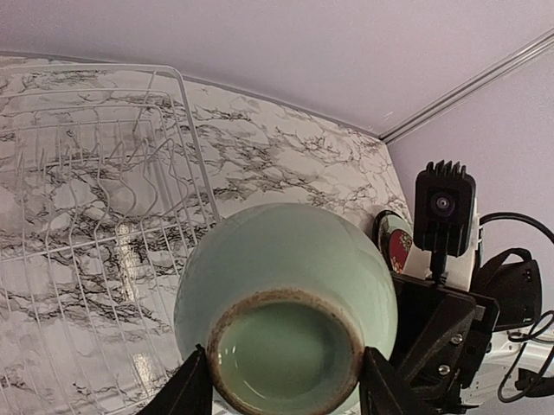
* **the spot at pixel 239,78 range from camera (centimetres):** 56
* **closer to viewer the spot at pixel 483,150 vs the spot at pixel 222,162:** spot at pixel 222,162
* **the spot at pixel 256,131 depth (centimetres):** 55
* **sensor-to-spot at pixel 303,187 distance (centimetres):** 58
